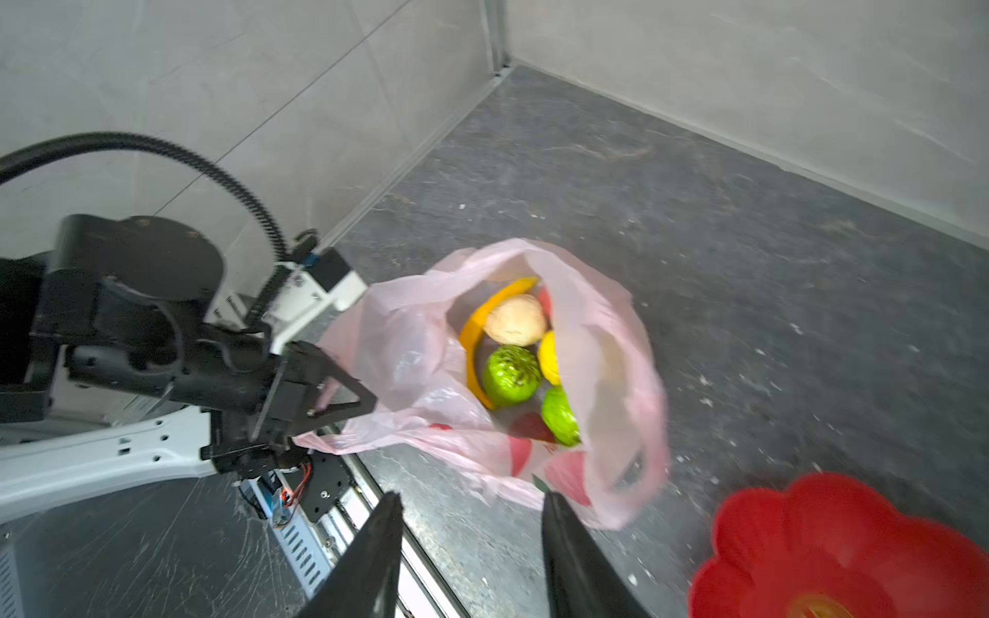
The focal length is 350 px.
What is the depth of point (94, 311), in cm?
18.1
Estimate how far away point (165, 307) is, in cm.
18.8
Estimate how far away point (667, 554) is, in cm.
36.6
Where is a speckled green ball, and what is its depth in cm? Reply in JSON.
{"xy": [513, 376], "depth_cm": 41.0}
